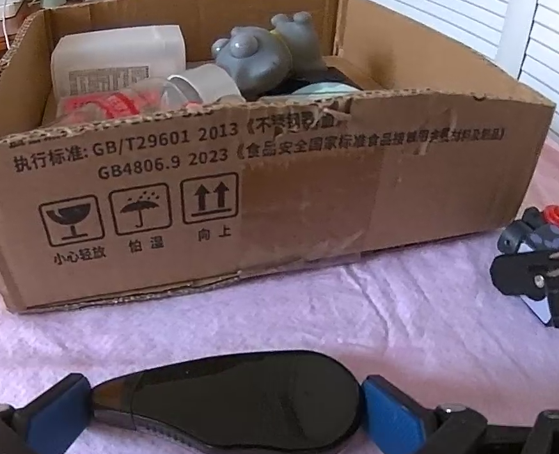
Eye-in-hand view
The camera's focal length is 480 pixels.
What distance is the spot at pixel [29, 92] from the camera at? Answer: about 238 millimeters
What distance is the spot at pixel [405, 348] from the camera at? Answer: about 174 millimeters
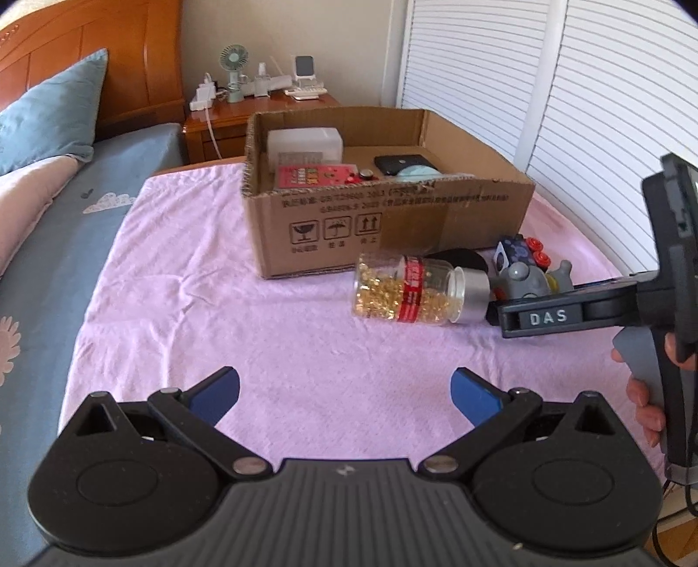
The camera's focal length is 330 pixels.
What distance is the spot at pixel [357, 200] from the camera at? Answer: about 218 millimeters
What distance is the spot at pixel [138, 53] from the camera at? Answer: about 644 millimeters
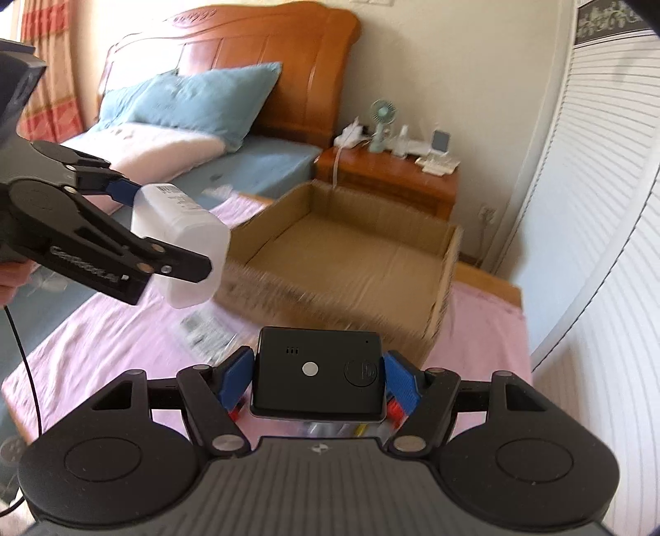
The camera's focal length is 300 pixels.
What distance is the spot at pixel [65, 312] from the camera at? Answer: about 410 millimeters
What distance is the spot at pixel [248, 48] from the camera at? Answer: about 1008 millimeters
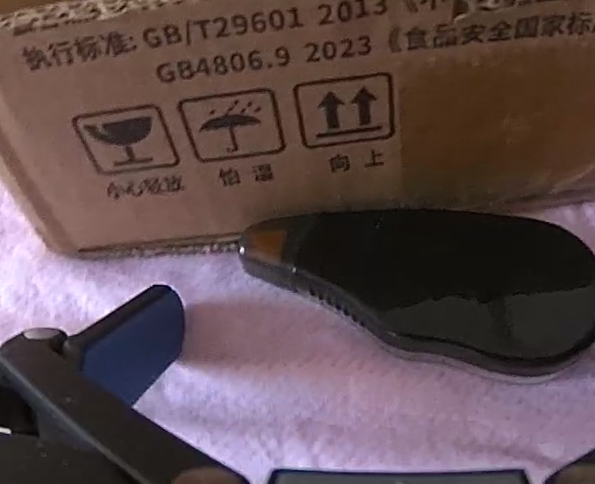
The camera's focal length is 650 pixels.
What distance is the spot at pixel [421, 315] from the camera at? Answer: about 137 millimeters
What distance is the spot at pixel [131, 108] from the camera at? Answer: about 128 millimeters
